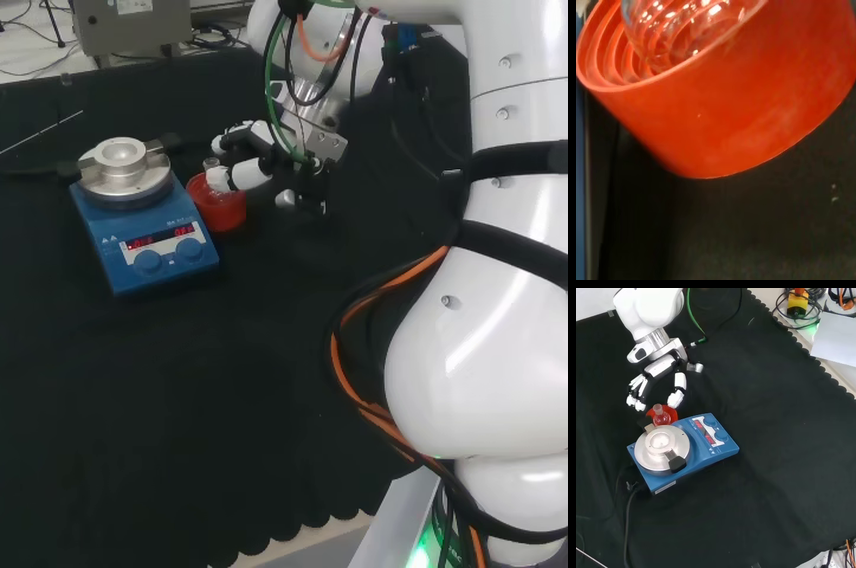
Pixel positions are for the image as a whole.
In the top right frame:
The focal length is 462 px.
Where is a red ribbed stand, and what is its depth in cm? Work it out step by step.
Location: (738, 98)
Endpoints: (588, 89), (850, 89)
Size in the image = 850 - 588 = 262 px
Real size ~ 8.6 cm
Depth = focal length * real size / size in the image = 462 * 8.6 / 262 = 15.2 cm
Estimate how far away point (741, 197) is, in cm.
15.4
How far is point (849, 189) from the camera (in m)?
0.133
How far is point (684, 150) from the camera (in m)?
0.158
